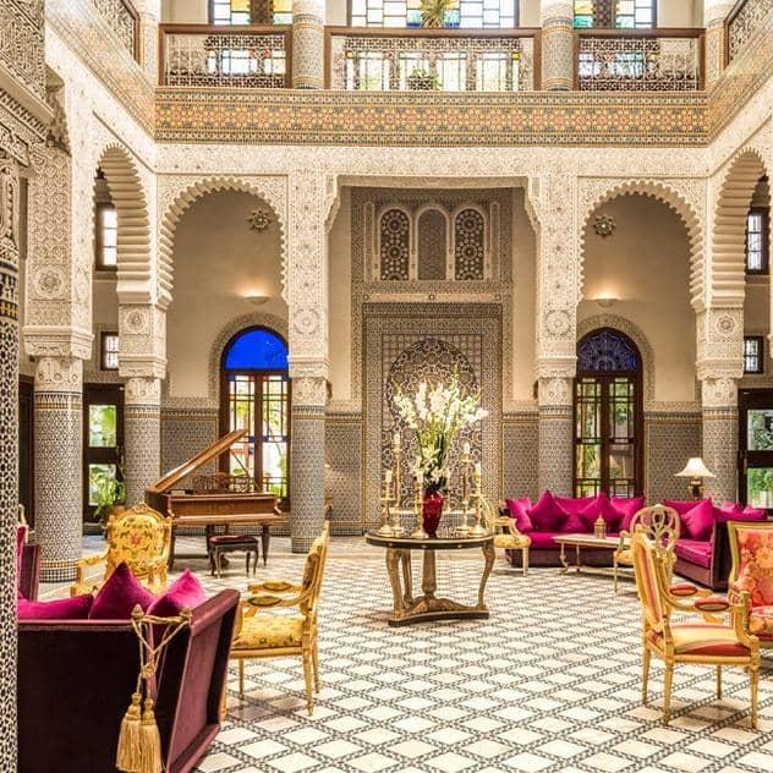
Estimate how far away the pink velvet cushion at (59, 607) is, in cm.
409.8
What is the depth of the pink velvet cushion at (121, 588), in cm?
402.7
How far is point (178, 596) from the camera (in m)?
4.242
